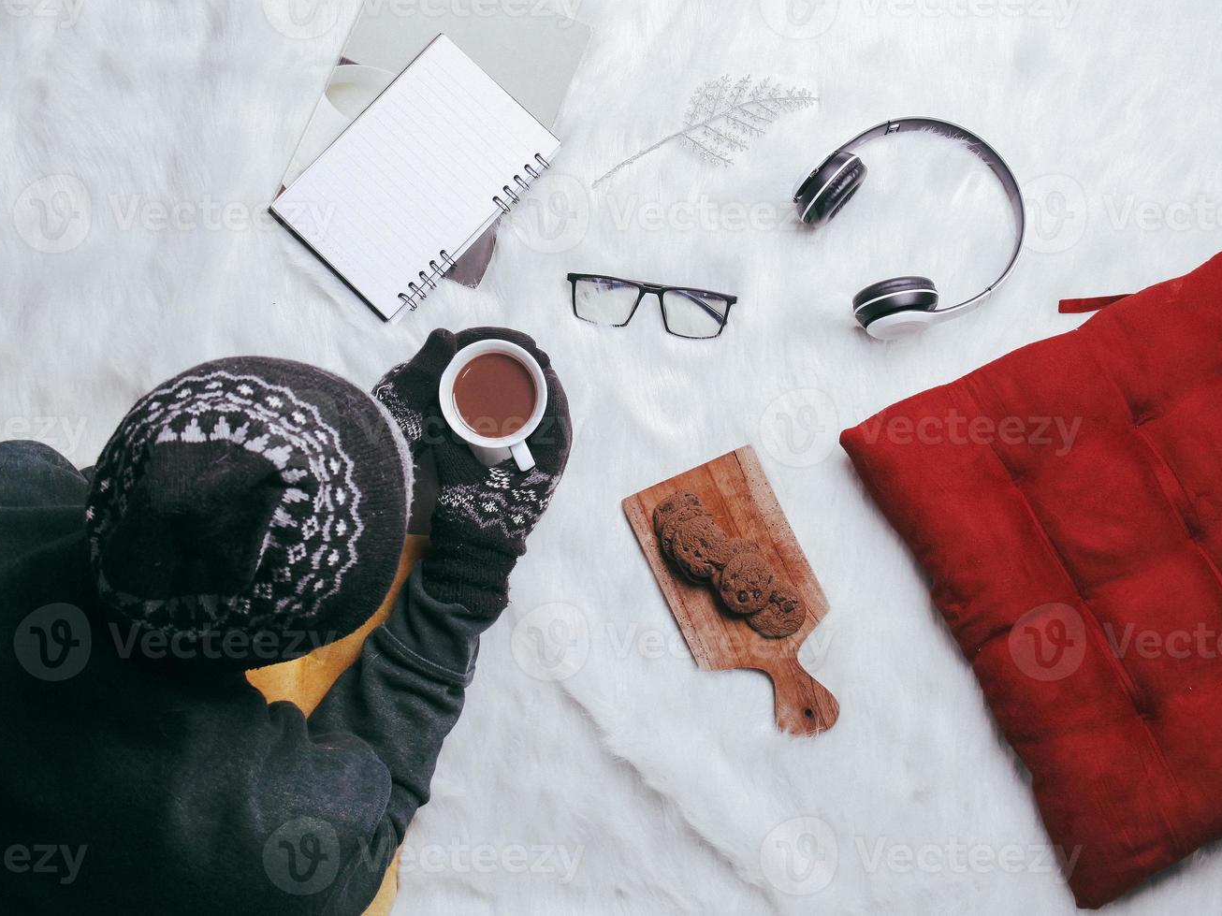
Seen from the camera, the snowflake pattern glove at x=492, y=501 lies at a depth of 0.771 m.
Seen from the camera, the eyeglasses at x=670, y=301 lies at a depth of 0.887 m.
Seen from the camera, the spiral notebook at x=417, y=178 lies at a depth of 0.885 m.
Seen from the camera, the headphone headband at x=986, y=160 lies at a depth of 0.901 m.
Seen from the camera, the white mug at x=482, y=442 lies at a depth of 0.740 m.
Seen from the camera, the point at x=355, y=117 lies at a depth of 0.896 m.
